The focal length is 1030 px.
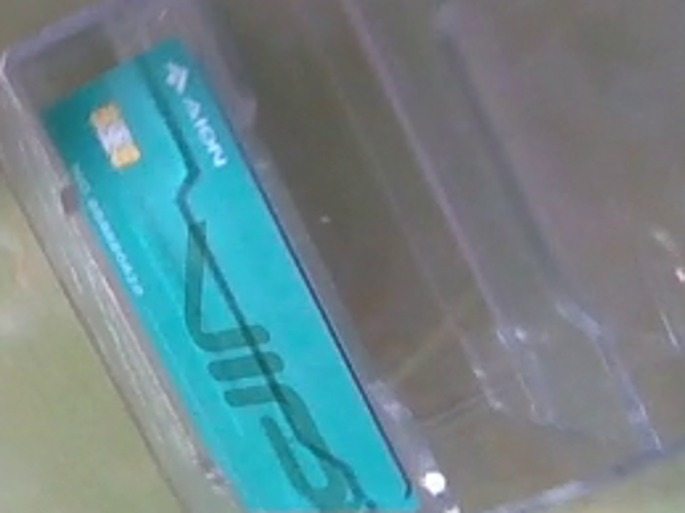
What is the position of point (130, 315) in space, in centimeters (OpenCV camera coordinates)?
(-4.4, 1.2, 21.2)

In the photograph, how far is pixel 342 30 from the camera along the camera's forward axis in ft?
0.674

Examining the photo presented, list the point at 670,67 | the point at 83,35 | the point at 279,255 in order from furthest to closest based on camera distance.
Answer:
the point at 670,67 → the point at 83,35 → the point at 279,255

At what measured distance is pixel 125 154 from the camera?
7.00 inches

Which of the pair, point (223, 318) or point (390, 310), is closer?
point (223, 318)

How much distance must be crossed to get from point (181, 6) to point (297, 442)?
0.085 m

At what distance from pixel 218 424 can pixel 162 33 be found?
75 mm

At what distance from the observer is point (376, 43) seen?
8.15 inches

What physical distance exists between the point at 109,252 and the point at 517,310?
85 millimetres

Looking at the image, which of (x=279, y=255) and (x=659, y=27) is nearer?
(x=279, y=255)

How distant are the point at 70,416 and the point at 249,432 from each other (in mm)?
45

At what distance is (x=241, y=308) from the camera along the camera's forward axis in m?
0.178

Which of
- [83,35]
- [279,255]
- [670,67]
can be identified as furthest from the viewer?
[670,67]

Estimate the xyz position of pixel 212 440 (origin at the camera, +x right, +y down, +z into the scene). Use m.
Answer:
(-0.026, 0.036, 0.203)

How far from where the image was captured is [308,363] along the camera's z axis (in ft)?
0.576

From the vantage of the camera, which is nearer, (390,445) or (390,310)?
(390,445)

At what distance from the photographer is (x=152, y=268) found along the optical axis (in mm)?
188

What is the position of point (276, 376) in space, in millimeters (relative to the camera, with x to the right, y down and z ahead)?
(-12, 21, 181)

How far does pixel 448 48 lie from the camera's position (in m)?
0.209

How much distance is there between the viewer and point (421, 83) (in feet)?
0.687

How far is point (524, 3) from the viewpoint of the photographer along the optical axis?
20.8 cm

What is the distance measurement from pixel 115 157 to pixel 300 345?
4.6cm

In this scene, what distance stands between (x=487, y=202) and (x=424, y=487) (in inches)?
2.55
